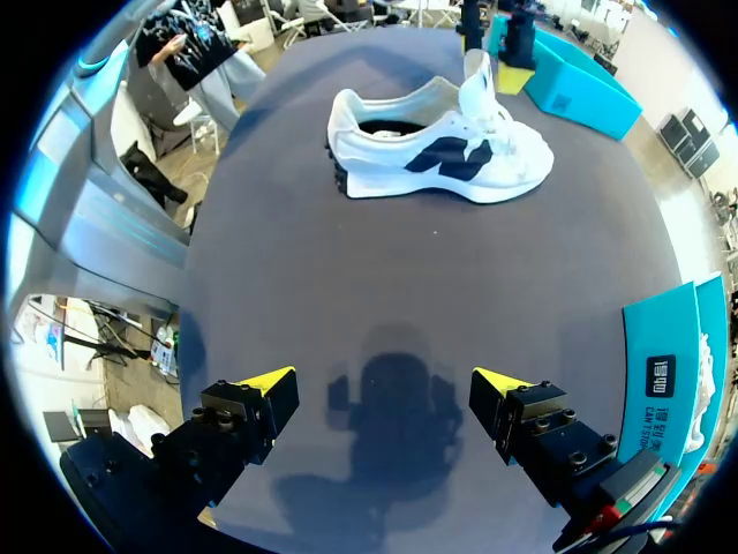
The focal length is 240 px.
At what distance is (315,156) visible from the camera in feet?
1.013

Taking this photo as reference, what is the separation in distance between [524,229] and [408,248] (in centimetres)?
15.0

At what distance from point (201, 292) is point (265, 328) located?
0.125 meters

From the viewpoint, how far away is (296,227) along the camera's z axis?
27.7 cm

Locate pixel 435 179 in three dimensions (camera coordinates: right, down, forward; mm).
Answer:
(57, -119, 255)

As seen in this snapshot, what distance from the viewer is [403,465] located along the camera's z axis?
0.661ft

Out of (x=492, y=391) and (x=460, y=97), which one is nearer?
(x=492, y=391)

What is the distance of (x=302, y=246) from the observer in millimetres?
270

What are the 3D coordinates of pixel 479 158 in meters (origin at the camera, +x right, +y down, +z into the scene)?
(0.100, -0.133, 0.220)

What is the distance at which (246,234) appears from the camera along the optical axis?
0.281 meters

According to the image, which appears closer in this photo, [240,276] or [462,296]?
[462,296]

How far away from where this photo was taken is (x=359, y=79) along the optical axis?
0.370 meters

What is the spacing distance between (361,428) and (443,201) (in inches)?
10.68

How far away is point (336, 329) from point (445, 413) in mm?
143

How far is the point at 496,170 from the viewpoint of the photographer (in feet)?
0.757

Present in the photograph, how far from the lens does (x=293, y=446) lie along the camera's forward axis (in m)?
0.211

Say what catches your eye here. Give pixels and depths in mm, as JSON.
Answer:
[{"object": "tongue", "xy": [475, 87], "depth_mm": 155}, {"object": "shoe", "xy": [438, 156], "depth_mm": 216}]

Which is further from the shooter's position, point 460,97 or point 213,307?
point 213,307
